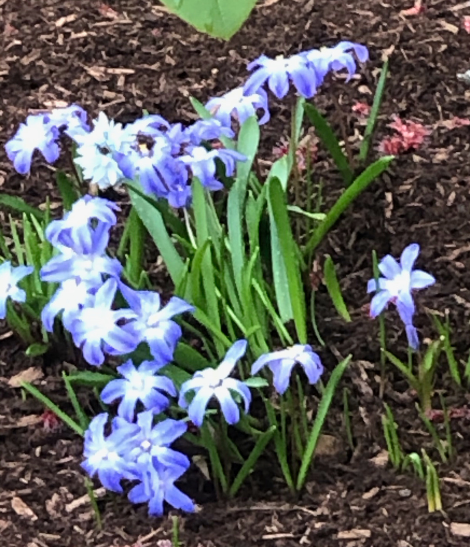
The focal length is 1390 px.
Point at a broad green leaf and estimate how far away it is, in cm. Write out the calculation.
Pixel: (287, 257)
Endpoints: (273, 178), (306, 342)
Size in pixels = sqrt((306 - 273)^2 + (342 - 178)^2) = 167 px
True size: about 7.9 cm
Depth = focal length * true size / size in pixels = 1390 * 7.9 / 167 = 65.8 cm
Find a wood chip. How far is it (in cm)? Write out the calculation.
Pixel: (84, 500)
Endpoints: (65, 509), (105, 489)
Size in pixels = sqrt((105 - 65)^2 + (509 - 489)^2) = 45 px
True size: about 2.1 cm
Depth = focal length * true size / size in pixels = 1390 * 2.1 / 45 = 64.9 cm
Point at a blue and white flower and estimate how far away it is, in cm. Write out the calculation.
Pixel: (216, 389)
Endpoints: (190, 418), (246, 341)
Size in pixels = sqrt((246 - 190)^2 + (418 - 341)^2) = 95 px
True size: about 4.0 cm
Depth = focal length * true size / size in pixels = 1390 * 4.0 / 95 = 58.5 cm
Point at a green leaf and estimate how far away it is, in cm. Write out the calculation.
Pixel: (206, 258)
Endpoints: (195, 178), (220, 356)
Size in pixels = sqrt((220 - 195)^2 + (356 - 178)^2) = 180 px
True size: about 8.5 cm
Depth = focal length * true size / size in pixels = 1390 * 8.5 / 180 = 65.6 cm
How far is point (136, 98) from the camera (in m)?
0.862
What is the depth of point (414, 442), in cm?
65.0
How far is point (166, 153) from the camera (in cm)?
65.9
